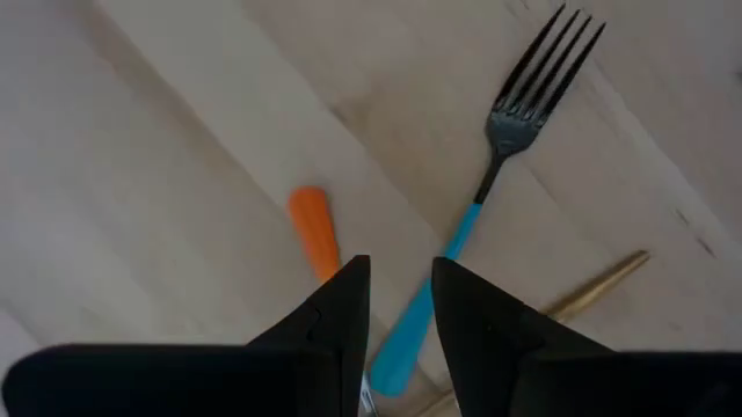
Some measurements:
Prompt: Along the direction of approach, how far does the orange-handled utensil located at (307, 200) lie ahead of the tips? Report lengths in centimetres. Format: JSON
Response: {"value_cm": 6.2}

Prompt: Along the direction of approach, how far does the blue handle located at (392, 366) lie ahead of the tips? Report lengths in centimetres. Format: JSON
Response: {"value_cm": 4.3}

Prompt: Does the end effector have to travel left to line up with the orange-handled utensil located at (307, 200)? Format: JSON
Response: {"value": true}

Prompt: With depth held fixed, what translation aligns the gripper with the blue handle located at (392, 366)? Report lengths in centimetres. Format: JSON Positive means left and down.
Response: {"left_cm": 0.1, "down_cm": 7.2}

